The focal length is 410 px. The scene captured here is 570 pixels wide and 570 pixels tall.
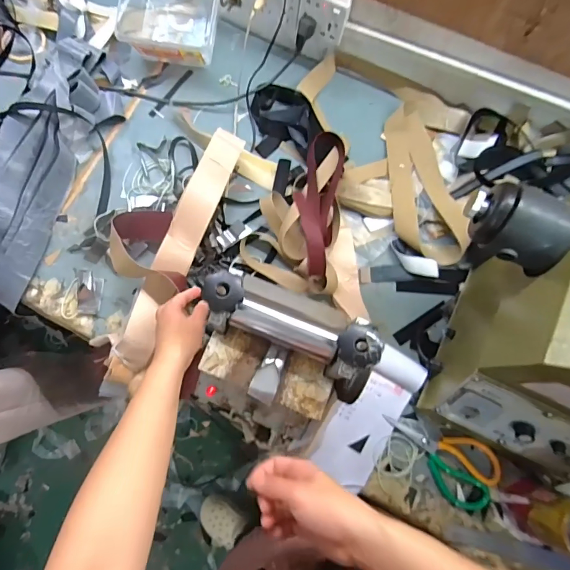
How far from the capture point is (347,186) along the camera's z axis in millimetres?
721

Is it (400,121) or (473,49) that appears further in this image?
(400,121)

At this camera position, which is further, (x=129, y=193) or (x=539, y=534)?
(x=129, y=193)

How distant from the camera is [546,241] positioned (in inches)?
19.23

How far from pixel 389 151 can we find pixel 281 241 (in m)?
0.273

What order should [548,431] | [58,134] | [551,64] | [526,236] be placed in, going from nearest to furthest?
[526,236] → [548,431] → [551,64] → [58,134]

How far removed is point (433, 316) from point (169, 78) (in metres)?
0.668

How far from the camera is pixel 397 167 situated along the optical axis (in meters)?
0.761

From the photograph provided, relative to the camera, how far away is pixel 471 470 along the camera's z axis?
665 mm

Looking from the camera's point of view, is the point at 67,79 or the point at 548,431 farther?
the point at 67,79

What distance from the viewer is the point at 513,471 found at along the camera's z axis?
66.5 cm

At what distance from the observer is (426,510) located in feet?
2.144

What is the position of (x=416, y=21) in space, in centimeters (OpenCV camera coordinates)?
(20.5, -41.7, 66.2)

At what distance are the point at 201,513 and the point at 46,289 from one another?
0.853 meters

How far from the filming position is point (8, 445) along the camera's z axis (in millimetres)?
1217

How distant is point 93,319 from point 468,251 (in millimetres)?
659

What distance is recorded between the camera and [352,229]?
75.0 cm

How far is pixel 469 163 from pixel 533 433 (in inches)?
17.72

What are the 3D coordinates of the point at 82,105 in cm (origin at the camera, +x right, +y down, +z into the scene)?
(-37.1, -32.9, 71.4)

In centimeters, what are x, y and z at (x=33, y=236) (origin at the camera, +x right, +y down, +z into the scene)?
(-44.0, -8.5, 68.1)

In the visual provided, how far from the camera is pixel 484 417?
1.969 feet

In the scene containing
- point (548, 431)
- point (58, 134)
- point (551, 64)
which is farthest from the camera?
point (58, 134)

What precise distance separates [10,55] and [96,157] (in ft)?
0.930
